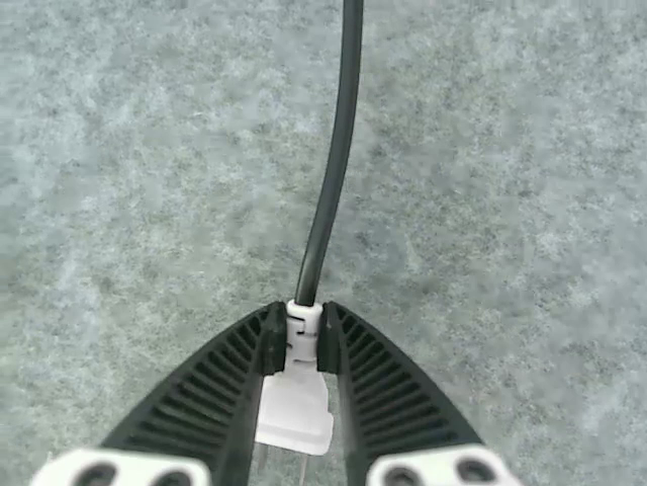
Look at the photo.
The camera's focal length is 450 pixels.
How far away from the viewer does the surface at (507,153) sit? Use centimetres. I'd estimate 18.3 centimetres.
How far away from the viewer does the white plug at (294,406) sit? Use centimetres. I'd estimate 12.8 centimetres.
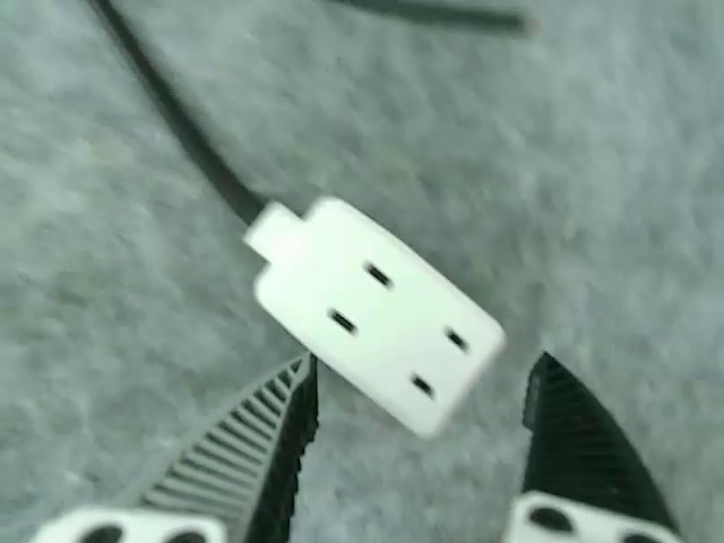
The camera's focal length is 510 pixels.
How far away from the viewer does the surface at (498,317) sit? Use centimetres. I'd estimate 14.6 centimetres.
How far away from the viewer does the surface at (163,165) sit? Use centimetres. I'd estimate 11.3 centimetres.
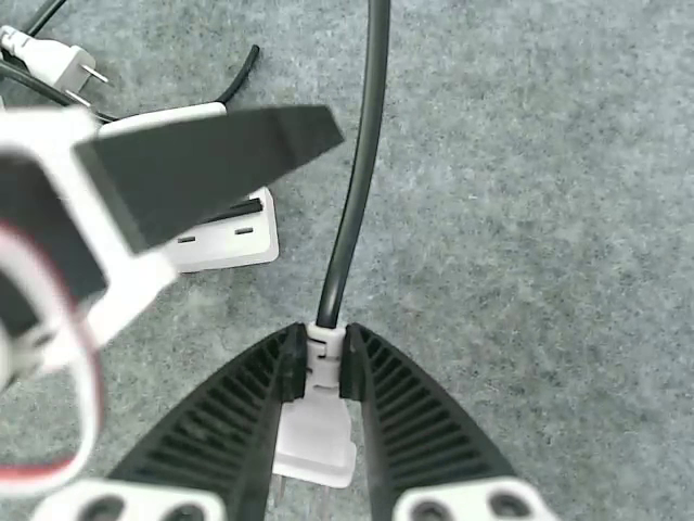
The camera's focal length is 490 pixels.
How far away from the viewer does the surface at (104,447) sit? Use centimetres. I'd estimate 19.0 centimetres.
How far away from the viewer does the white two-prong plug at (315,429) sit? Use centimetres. I'd estimate 13.6 centimetres.
